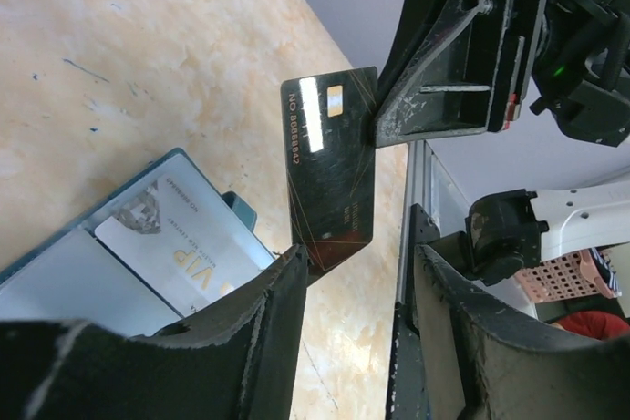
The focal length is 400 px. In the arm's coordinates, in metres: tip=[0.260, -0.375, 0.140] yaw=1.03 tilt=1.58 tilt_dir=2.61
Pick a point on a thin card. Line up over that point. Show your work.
Thin card: pixel (329, 98)
Spot straight below the gripper: (176, 337)
Offset right in the picture ≈ -0.037 m, ignoring height (the point only appears right of the landing spot because of the viewpoint)
Offset up in the picture ≈ 0.041 m
Picture right, in the arm's axes = (cos(yaw), sin(yaw)) = (cos(1.03), sin(1.03)) = (0.515, 0.857)
Picture up, in the arm's axes = (-sin(yaw), cos(yaw)) = (-0.857, 0.515)
Move = offset right × picture right + offset up × picture up = -0.037 × (0.515, 0.857) + 0.041 × (-0.857, 0.515) = (-0.054, -0.011) m
New position = tip + move = (0.260, -0.375) + (-0.054, -0.011) = (0.206, -0.386) m
Length of the move = √((-0.054)² + (-0.011)²) = 0.055 m
Lined up already (within 0.02 m)? 0.055 ≥ 0.02, so no
